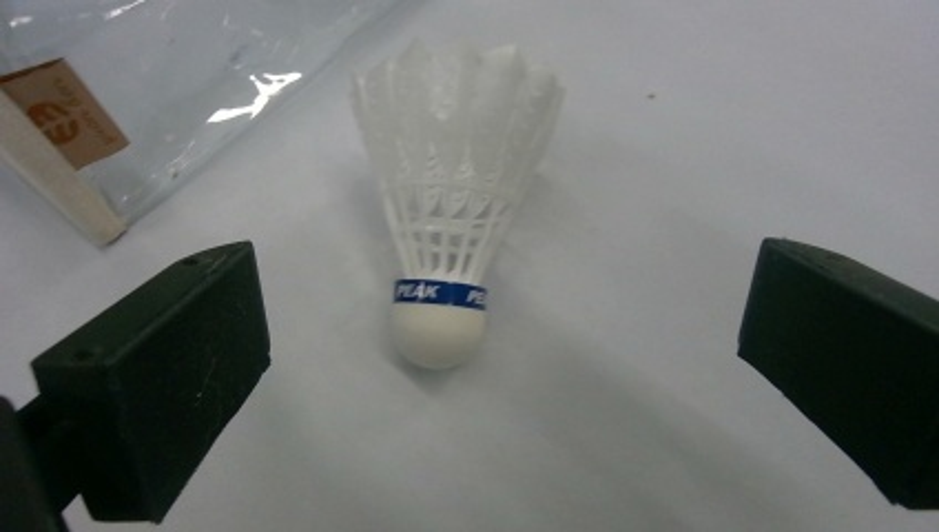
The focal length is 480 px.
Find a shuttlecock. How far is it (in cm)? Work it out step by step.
Position in the image: (457, 107)
Edge pixels: (444, 367), (459, 48)
Size in the image = sqrt((459 - 444)**2 + (367 - 48)**2) = 319 px
True size ~ 8.9 cm
Distance from the camera = focal length * true size / size in the image = 480 * 8.9 / 319 = 13.4 cm
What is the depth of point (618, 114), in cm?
17.7
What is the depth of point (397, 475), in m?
0.131
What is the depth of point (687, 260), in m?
0.151
